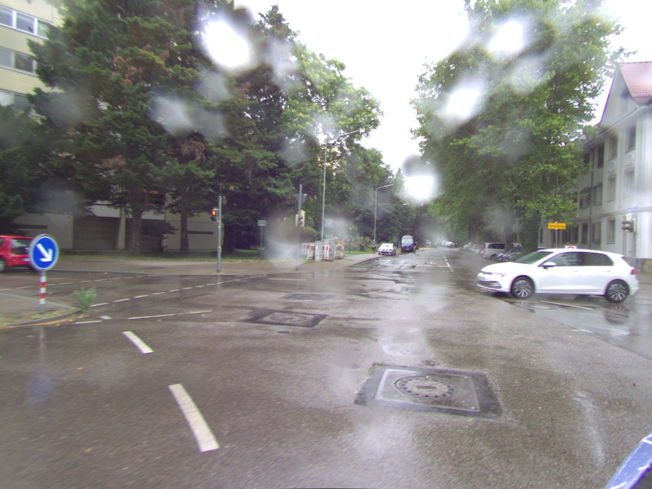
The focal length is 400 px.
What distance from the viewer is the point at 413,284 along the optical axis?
568 inches

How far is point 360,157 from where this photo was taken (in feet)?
99.6

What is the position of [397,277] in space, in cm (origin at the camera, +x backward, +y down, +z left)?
(-1815, 142, -320)

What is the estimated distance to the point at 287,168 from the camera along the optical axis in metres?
27.3

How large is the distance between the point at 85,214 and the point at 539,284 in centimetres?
2823

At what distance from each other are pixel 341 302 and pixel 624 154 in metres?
27.8

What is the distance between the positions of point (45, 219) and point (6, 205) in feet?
25.1

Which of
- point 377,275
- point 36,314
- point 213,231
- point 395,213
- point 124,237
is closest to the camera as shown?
point 36,314

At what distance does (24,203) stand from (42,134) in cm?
467

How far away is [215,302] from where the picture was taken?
9.58 meters

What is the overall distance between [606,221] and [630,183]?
4.39 metres

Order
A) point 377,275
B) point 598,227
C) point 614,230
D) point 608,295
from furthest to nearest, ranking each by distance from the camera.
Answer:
1. point 598,227
2. point 614,230
3. point 377,275
4. point 608,295

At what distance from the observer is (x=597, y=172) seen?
109 ft

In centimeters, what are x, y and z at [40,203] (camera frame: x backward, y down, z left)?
(-2420, -233, 1692)

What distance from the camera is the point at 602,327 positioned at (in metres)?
11.1

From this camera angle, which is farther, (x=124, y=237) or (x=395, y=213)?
(x=395, y=213)

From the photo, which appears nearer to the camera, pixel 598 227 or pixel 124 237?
pixel 598 227

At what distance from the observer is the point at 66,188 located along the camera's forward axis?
25.4 metres

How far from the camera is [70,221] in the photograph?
31155 mm

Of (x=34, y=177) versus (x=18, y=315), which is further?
(x=34, y=177)

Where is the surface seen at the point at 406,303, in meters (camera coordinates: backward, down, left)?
(-9.62, 1.36, -1.92)

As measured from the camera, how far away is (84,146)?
20.9 m

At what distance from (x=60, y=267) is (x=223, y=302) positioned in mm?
13374
